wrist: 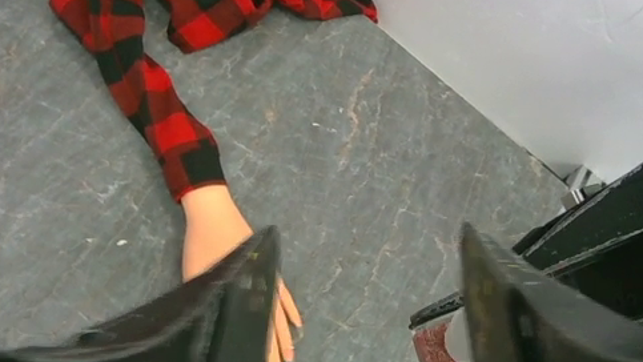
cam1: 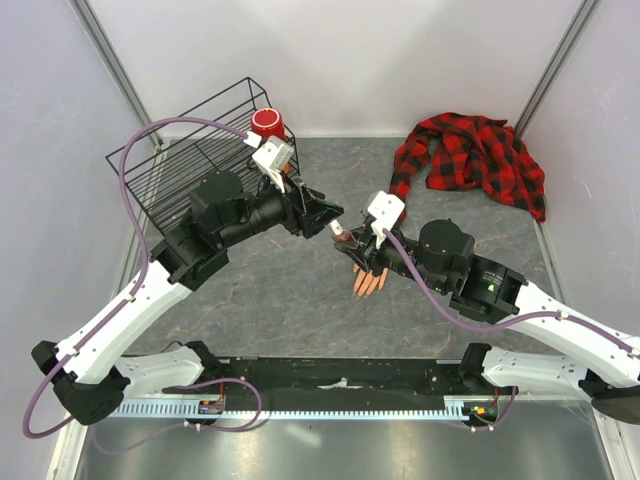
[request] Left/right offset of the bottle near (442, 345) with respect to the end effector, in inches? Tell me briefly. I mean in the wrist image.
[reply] About 0.9 in right.
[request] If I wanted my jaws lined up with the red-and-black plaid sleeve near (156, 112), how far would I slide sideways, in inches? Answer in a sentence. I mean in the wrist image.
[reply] It's 8.6 in left.
